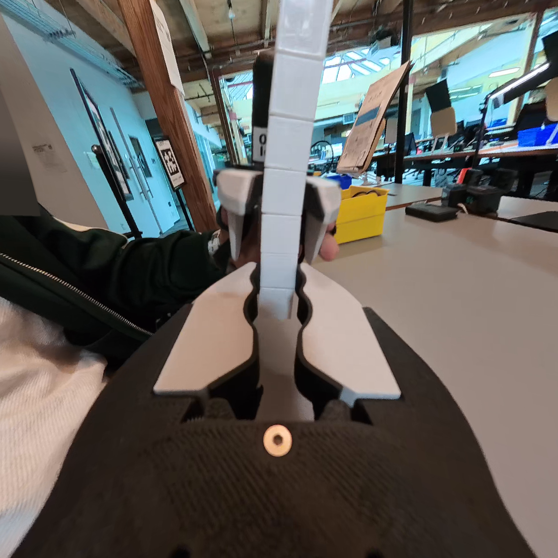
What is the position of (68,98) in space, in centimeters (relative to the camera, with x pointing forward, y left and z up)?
(314.9, 283.6, 242.2)

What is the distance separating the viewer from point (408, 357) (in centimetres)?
7.5

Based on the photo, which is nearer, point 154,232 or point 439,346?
point 439,346

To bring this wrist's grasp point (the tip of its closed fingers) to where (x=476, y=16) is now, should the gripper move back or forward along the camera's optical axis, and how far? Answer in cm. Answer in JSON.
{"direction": "forward", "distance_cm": 460.6}

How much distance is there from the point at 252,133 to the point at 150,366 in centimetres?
22.1

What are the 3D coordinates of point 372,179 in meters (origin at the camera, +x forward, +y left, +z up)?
(1.323, -0.527, 0.561)

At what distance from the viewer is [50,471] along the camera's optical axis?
0.17 metres

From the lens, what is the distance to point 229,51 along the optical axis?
4.61m

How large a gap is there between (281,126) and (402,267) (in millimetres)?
382

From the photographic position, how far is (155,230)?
473.6 centimetres

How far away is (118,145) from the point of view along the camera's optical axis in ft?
13.30

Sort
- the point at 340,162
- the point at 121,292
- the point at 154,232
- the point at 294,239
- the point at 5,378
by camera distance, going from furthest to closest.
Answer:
the point at 154,232
the point at 340,162
the point at 121,292
the point at 5,378
the point at 294,239

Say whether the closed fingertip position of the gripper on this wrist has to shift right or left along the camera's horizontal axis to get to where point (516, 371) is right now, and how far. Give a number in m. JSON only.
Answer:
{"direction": "right", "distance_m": 0.210}

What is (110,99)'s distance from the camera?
4.04m

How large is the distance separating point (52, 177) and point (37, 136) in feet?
1.51

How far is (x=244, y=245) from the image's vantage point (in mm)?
217

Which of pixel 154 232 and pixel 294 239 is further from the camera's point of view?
pixel 154 232

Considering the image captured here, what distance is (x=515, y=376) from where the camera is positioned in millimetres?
202

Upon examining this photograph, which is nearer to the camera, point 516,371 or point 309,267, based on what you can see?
point 309,267

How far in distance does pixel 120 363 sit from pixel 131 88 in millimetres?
6559

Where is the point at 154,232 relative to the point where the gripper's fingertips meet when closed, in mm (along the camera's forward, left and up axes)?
(4539, 2492, 932)

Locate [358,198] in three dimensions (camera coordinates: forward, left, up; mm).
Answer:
(507, -171, 173)

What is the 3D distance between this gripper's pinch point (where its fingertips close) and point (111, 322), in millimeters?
256

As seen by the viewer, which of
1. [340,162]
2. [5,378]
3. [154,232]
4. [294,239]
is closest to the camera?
[294,239]

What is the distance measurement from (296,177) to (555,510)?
0.750 ft

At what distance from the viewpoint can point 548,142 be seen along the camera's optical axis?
143.5 centimetres

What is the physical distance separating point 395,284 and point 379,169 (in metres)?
4.41
